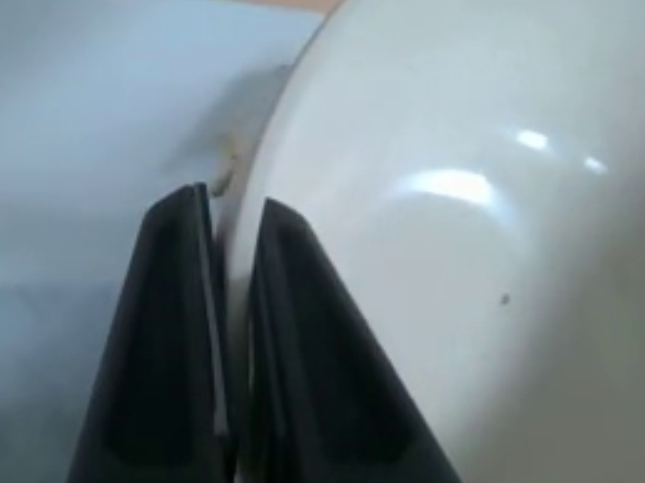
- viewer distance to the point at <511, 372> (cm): 18.5
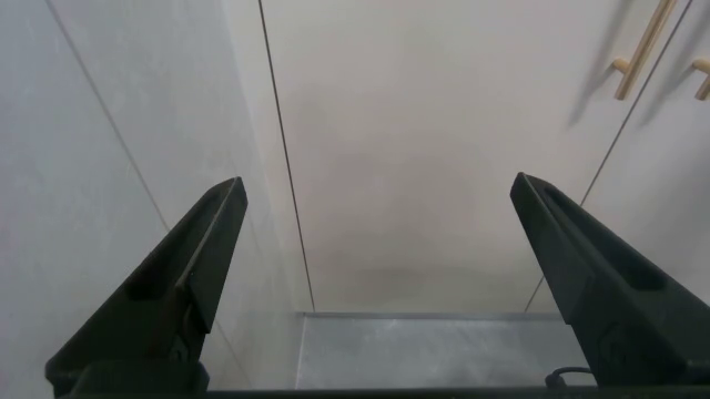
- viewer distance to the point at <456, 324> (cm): 79.1
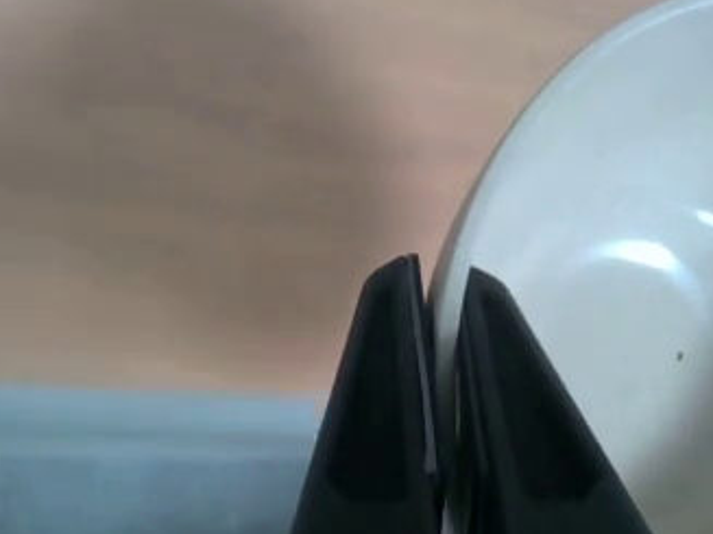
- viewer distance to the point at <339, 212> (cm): 32.4
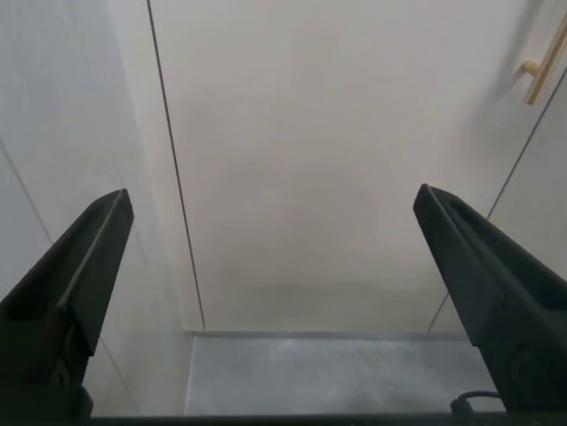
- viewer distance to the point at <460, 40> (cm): 45.0
